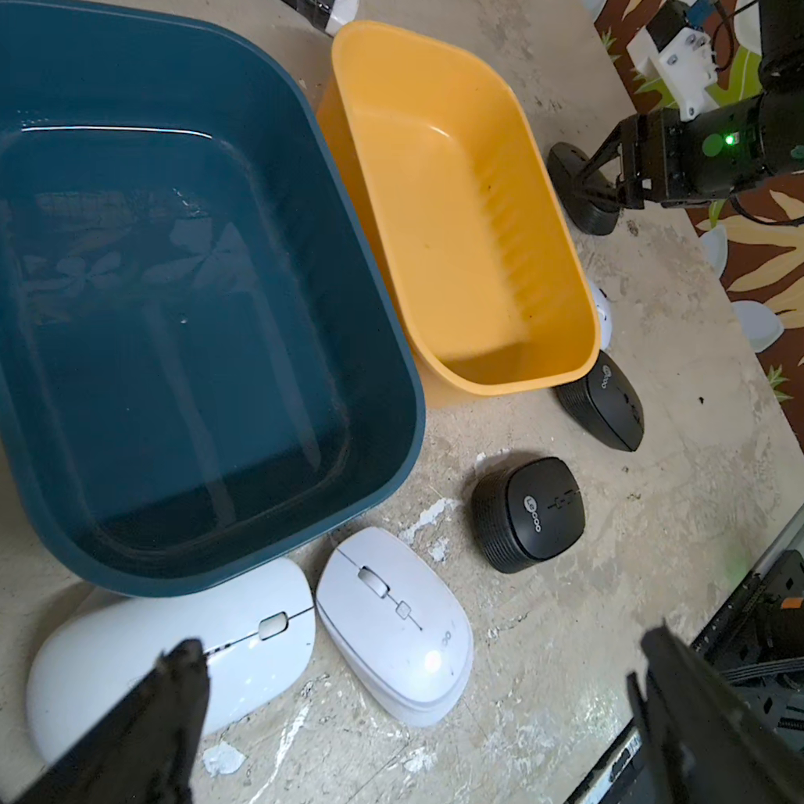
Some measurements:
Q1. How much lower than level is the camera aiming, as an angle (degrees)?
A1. approximately 56°

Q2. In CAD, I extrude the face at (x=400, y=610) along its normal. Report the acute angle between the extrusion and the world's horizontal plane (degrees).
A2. approximately 78°

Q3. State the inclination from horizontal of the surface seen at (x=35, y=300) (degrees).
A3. approximately 1°

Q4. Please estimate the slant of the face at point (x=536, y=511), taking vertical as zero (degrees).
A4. approximately 87°

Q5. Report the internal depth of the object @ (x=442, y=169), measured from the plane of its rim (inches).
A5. approximately 2.4 in

